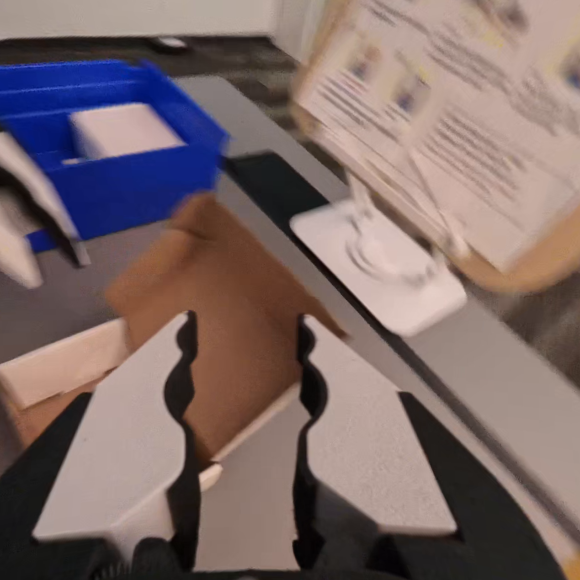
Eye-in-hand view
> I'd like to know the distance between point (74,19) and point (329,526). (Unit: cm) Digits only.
322.5
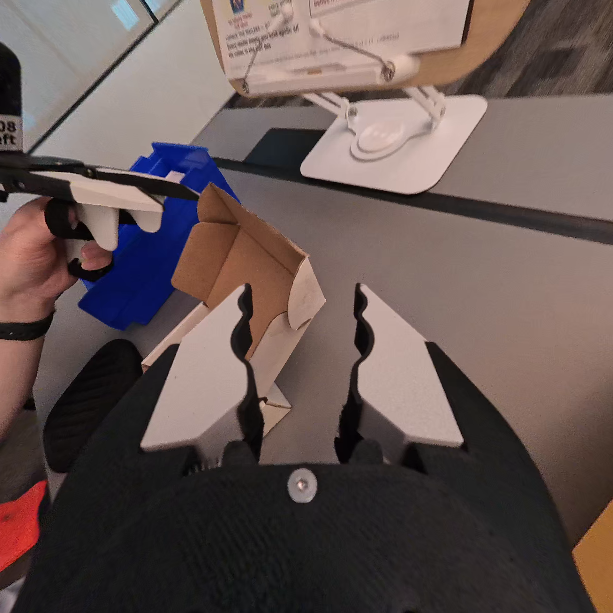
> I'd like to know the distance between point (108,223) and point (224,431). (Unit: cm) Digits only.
23.7
